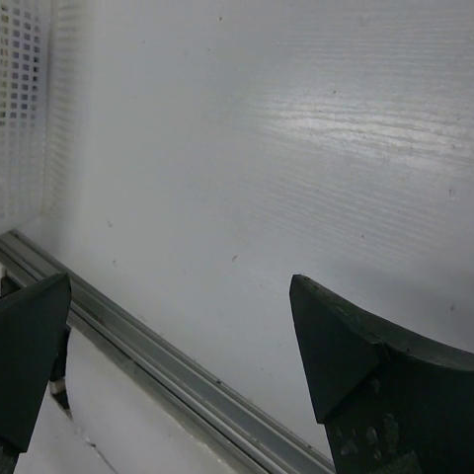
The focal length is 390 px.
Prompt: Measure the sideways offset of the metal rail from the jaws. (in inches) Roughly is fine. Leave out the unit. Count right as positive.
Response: 2

